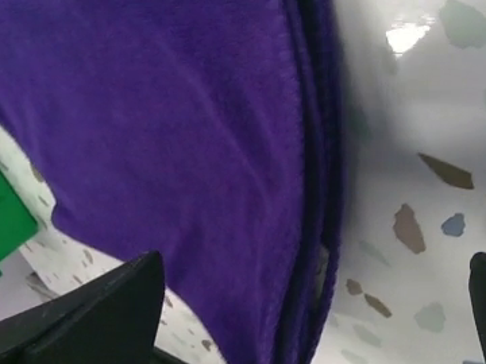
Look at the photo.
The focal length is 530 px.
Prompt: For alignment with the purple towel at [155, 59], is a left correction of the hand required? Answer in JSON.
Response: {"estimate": true}

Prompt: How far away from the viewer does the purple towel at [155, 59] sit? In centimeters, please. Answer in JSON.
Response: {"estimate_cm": 19.5}

